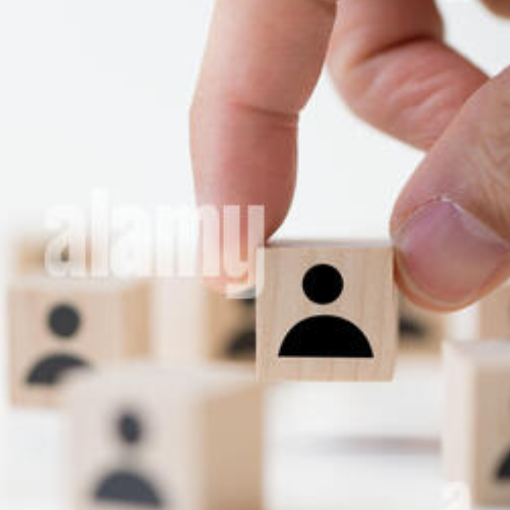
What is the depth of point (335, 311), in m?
0.343
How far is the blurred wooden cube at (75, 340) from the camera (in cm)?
46.9
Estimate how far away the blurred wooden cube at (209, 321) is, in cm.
51.7
